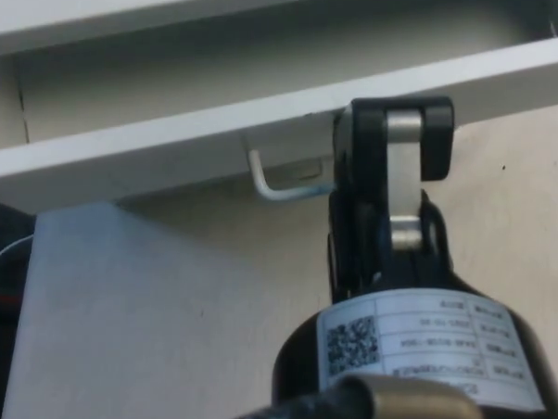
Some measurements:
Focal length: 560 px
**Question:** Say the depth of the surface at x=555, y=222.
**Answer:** 22.2 inches

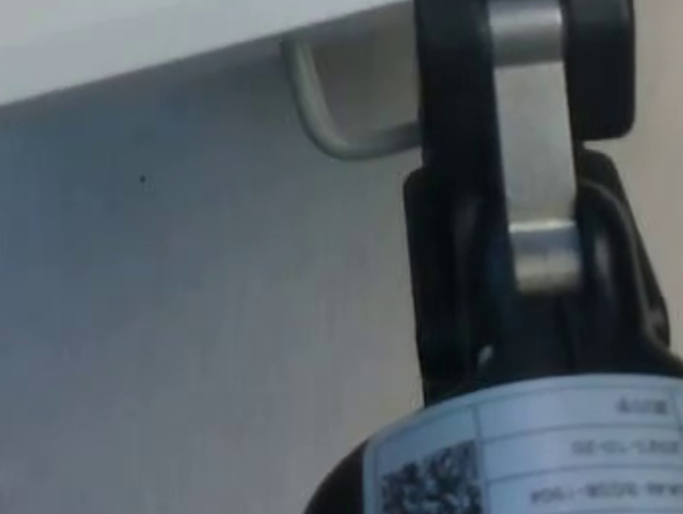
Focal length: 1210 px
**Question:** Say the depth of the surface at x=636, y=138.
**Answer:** 20.5 inches

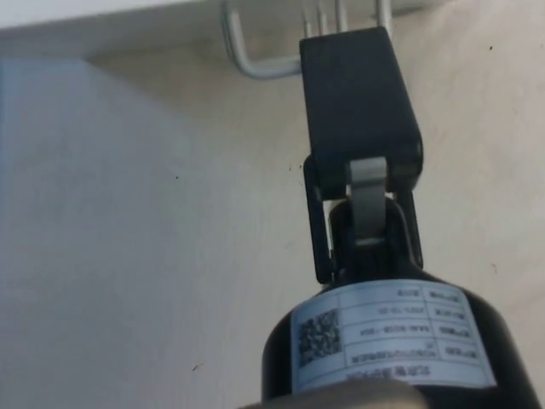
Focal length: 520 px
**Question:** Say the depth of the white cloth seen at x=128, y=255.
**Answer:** 21.7 inches

